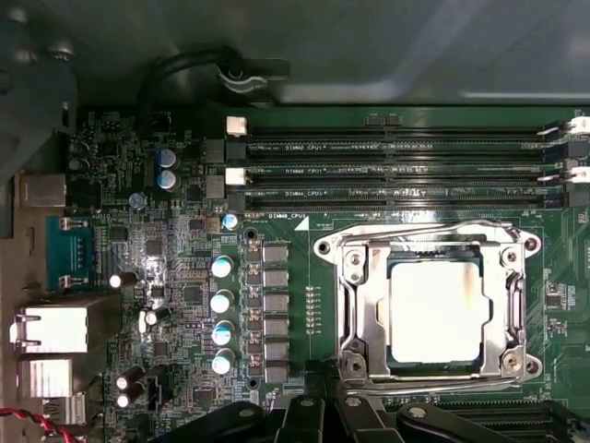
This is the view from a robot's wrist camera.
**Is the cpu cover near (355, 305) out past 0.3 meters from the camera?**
nope

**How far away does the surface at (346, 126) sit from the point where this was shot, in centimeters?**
16.2

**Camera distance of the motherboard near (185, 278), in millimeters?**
161

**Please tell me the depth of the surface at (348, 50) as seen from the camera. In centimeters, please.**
12.3

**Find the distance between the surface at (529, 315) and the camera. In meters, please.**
0.165

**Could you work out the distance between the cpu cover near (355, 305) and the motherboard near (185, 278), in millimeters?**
75

